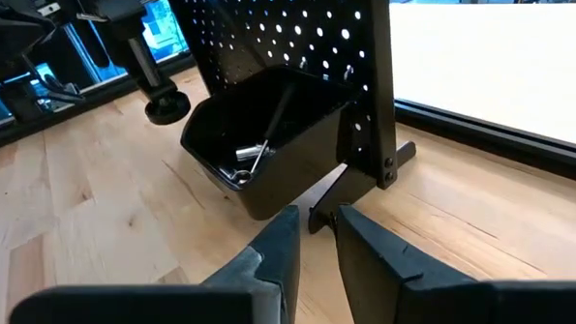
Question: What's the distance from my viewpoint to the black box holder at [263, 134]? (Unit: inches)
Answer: Looks like 10.7 in.

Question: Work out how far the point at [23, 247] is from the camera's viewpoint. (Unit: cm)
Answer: Estimated at 31.6 cm.

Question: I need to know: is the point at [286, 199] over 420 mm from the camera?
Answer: Nope

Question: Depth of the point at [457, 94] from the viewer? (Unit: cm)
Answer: It's about 37.7 cm away.

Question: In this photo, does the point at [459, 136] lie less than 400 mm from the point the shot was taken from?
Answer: Yep

